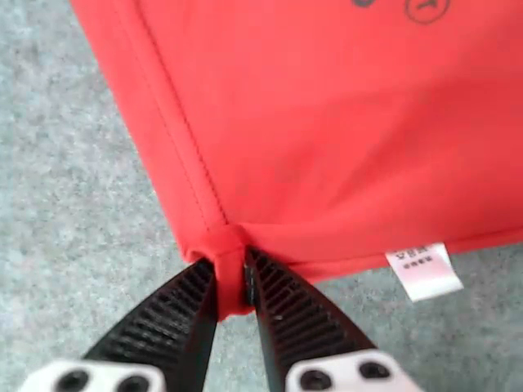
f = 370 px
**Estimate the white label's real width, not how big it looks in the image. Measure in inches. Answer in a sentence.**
The real width of the white label is roughly 0.7 inches.

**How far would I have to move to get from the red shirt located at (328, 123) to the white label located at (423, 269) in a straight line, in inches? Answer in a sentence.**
In the real scene, the red shirt and the white label are separated by 2.2 inches, point to point.

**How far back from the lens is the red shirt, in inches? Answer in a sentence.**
The red shirt is at a depth of 4.7 inches.

